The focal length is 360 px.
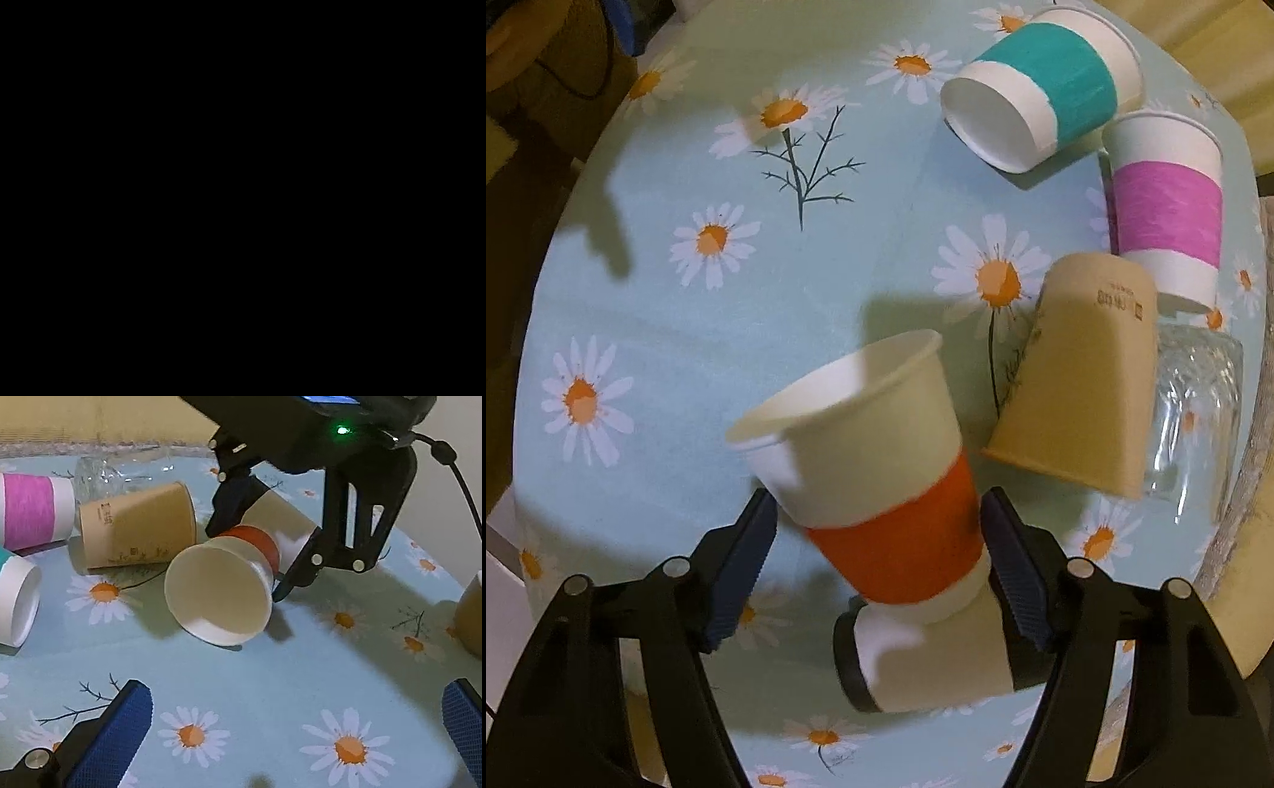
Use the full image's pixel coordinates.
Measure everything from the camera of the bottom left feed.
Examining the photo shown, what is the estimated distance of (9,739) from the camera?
162 mm

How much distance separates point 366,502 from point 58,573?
0.233 m

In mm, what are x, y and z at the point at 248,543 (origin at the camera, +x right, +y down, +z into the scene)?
(5, -33, 250)

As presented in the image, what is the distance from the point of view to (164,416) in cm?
74.9

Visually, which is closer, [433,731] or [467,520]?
[433,731]

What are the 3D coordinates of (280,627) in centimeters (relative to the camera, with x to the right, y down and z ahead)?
(3.2, 2.9, 29.3)

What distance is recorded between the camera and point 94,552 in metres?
0.258

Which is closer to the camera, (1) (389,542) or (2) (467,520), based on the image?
(1) (389,542)

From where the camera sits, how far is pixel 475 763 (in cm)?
7.7

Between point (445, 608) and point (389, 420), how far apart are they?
31.2cm

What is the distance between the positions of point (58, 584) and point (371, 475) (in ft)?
0.772

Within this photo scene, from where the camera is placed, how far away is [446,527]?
0.734m

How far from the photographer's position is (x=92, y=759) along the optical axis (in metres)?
0.080

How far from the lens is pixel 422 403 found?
0.156 meters

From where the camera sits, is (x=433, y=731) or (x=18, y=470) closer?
(x=433, y=731)

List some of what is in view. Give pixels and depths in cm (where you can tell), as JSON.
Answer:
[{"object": "daisy-print desk", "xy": [239, 719], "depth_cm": 21.9}, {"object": "clear glass vessel", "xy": [121, 477]}]

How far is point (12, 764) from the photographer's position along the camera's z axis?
152 mm

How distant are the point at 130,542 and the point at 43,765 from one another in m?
0.212
